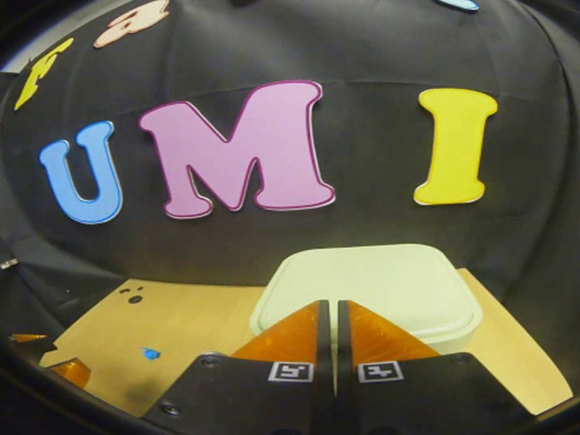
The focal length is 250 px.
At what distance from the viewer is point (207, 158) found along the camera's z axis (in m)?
0.447

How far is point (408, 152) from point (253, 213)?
1.095 feet

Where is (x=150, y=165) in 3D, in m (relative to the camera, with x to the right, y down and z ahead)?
(-0.318, -0.129, 0.466)

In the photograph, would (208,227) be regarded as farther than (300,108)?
Yes

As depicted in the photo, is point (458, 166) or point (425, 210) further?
point (425, 210)

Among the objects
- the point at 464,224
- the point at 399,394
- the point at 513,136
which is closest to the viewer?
the point at 399,394

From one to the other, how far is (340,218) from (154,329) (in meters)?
0.602

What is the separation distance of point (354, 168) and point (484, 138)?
0.949 feet

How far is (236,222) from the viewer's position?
52.4cm

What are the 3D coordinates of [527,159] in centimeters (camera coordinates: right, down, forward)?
(53.6, -16.2, 33.8)

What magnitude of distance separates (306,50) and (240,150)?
243mm

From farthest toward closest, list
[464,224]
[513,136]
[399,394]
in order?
1. [464,224]
2. [513,136]
3. [399,394]

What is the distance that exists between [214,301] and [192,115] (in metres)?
0.558

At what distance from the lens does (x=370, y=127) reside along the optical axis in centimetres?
38.6

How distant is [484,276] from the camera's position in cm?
53.3

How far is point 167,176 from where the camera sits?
1.565 feet

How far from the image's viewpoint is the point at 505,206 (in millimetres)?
414

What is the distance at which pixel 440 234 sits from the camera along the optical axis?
1.589 feet

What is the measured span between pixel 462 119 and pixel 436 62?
0.141 meters

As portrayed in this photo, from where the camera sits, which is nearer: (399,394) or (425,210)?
(399,394)

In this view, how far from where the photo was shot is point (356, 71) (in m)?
0.333

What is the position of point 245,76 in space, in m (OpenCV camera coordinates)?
(-0.092, -0.281, 0.357)

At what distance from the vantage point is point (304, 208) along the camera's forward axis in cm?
48.8
